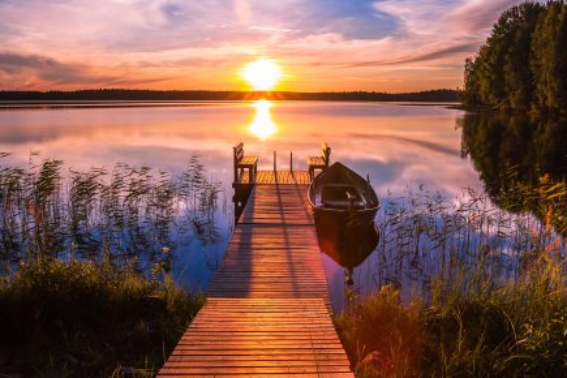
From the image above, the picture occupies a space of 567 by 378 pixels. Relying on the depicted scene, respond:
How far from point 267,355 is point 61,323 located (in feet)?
11.7

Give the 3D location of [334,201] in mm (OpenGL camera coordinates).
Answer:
(1639, -402, -15839)

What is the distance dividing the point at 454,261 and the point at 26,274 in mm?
7565

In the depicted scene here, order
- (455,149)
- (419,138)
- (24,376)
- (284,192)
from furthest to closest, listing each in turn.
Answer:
1. (419,138)
2. (455,149)
3. (284,192)
4. (24,376)

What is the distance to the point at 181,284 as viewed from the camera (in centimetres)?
1027

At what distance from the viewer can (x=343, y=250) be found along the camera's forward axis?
13.5m

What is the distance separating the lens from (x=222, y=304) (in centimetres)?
719

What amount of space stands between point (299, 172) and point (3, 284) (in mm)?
14780

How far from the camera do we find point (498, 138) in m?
39.1

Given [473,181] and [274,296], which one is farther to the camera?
[473,181]

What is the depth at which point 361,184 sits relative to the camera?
16061 mm

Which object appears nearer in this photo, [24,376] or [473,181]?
[24,376]

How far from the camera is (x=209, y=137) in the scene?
158ft

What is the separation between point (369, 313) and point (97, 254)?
8315 millimetres

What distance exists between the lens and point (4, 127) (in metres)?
54.3

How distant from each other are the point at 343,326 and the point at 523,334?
2.44m

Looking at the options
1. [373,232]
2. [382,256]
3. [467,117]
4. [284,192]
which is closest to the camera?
[382,256]

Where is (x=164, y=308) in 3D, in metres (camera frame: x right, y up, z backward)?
(-1.91, -1.92, -8.02)

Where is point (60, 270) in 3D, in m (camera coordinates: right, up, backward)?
(-3.52, -1.29, -7.95)

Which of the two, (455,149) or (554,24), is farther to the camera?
(554,24)

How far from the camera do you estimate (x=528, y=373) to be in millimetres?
5435

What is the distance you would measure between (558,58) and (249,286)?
50051 mm

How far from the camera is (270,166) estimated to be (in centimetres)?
3001
